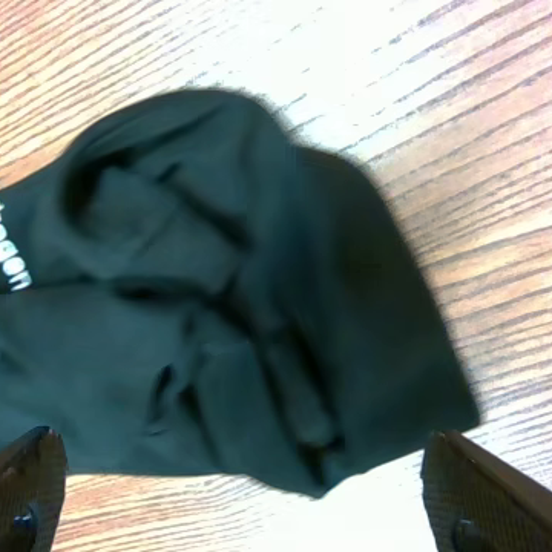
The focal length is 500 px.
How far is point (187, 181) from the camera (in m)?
0.23
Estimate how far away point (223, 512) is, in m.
0.27
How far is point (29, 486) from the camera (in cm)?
8.1
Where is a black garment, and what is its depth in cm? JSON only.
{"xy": [213, 335], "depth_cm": 23.5}
